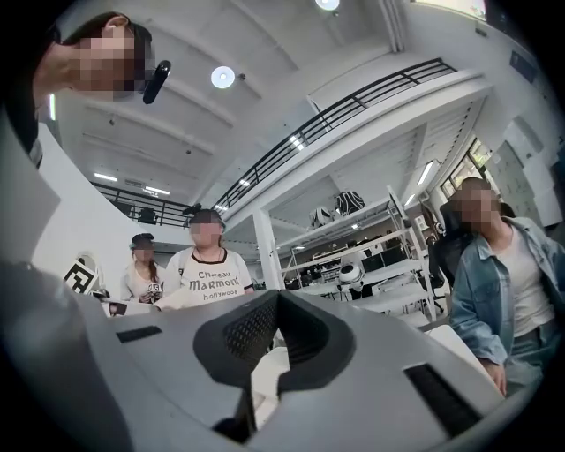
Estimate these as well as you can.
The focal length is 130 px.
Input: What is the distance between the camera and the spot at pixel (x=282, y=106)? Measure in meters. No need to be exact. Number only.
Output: 2.9
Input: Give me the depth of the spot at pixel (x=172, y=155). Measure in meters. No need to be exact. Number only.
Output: 4.3
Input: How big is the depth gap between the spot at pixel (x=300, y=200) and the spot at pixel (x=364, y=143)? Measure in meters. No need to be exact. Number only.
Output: 1.6
